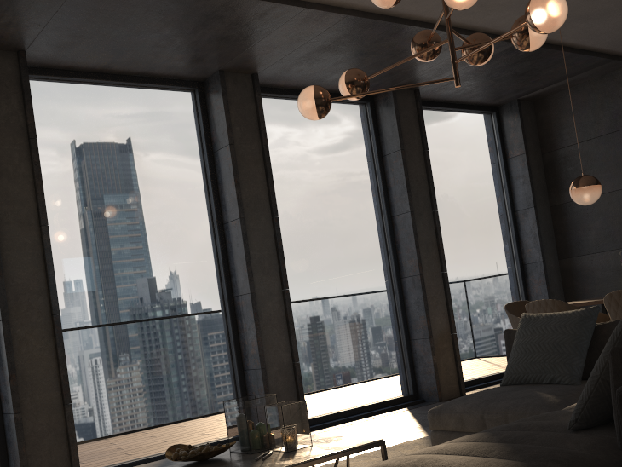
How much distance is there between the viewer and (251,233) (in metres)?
6.05

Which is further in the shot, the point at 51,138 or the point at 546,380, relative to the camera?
the point at 51,138

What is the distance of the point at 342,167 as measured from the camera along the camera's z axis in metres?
7.14

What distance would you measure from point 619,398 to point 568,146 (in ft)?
21.1

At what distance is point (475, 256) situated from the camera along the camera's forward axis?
807 centimetres

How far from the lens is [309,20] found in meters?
5.42

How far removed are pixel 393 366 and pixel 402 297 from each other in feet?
2.18

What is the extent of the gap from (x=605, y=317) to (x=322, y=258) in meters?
2.48

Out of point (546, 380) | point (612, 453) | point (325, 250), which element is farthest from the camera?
point (325, 250)

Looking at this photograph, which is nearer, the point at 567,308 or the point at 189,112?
the point at 567,308

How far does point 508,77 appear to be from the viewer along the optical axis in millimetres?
7613

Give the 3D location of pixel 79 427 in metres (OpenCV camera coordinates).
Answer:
(-1.63, 1.37, 5.18)

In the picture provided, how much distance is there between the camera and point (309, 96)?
13.7 feet

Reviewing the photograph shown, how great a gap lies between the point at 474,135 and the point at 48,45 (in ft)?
15.8

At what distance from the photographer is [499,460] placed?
242 cm

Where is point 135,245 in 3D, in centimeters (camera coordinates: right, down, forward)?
(-134, 9, 570)

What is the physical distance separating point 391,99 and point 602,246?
2.83m

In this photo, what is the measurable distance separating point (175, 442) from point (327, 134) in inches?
124

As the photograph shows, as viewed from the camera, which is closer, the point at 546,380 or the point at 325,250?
the point at 546,380

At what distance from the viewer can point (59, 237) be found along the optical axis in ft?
17.6

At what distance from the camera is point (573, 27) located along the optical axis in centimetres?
660

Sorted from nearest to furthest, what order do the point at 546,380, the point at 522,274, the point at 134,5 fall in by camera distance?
the point at 546,380, the point at 134,5, the point at 522,274

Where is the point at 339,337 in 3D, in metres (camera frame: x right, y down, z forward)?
(0.26, 0.93, 6.75)
